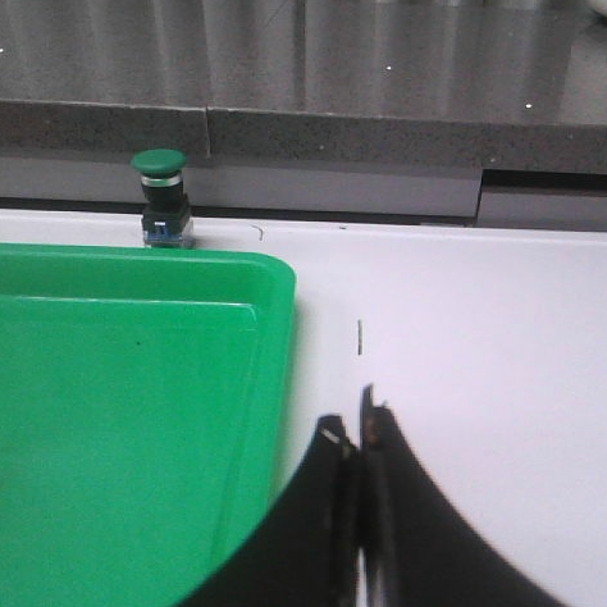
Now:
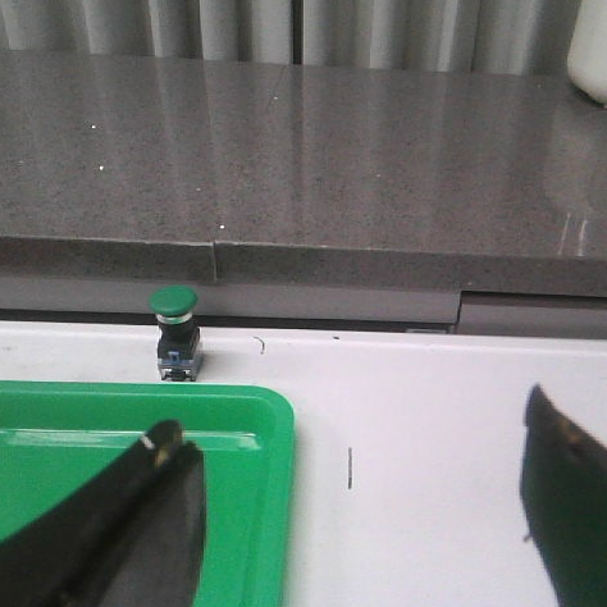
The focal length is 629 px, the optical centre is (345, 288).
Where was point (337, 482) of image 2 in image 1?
[345, 349]
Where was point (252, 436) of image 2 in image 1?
[248, 304]
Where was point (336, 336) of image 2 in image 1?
[343, 226]
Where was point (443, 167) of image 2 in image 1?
[459, 65]
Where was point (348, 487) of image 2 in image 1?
[358, 353]
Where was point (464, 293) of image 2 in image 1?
[485, 176]
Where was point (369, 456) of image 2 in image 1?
[382, 326]
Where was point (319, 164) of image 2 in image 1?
[324, 60]
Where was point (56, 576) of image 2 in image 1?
on the gripper
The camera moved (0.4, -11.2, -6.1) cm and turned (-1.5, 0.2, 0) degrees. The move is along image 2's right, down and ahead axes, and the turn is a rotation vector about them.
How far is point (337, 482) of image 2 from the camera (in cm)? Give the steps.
Match in image 1: (345, 349)
Lens distortion: small
Corrected for the turn = (345, 349) rotated by (1.5, -0.2, 0) degrees = (343, 332)
Shift in y = 332 − 482 = -150 px
Pixels from centre = 332 − 288 = 44 px
Depth = (focal length × move down − pixels from centre × move ahead) / shift = (629 × (-11.2) − 44 × (-6.1)) / (-150) = (-7044.8 − (-268.4)) / (-150) = -6776.4 / (-150) = 45.2 cm
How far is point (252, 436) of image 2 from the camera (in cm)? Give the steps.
Match in image 1: (248, 304)
Lens distortion: small
Corrected for the turn = (248, 304) rotated by (1.5, -0.2, 0) degrees = (246, 288)
Shift in y = 288 − 436 = -148 px
Pixels from centre = 288 − 288 = 0 px
Depth = (focal length × move down − pixels from centre × move ahead) / shift = (629 × (-11.2) − 0 × (-6.1)) / (-148) = (-7044.8 − 0) / (-148) = -7044.8 / (-148) = 47.6 cm
